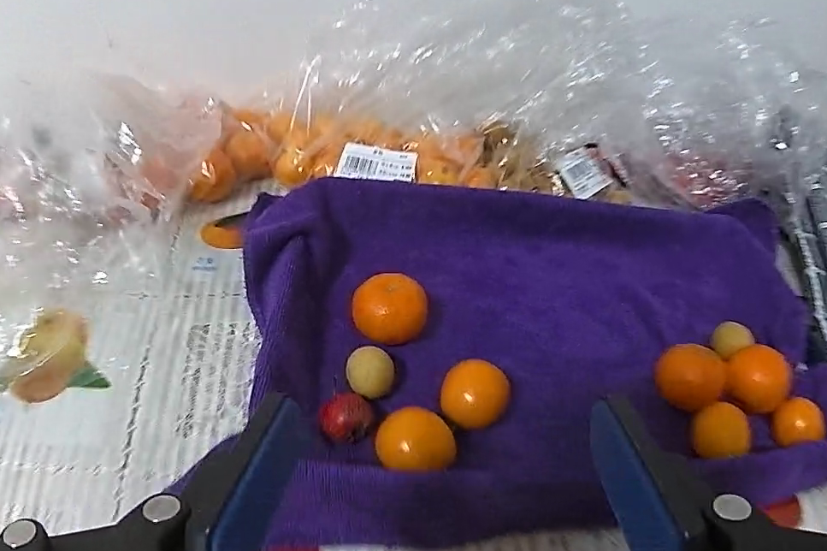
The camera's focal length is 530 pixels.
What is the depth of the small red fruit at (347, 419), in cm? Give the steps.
Actual size ≈ 2.3 cm
Endpoints: (327, 399), (364, 436)
Apparent size = √((364 - 327)² + (436 - 399)²) = 52 px
Distance = focal length × actual size / apparent size = 530 × 2.3 / 52 = 23.4 cm
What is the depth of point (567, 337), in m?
0.304
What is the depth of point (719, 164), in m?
0.400
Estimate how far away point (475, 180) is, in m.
0.384
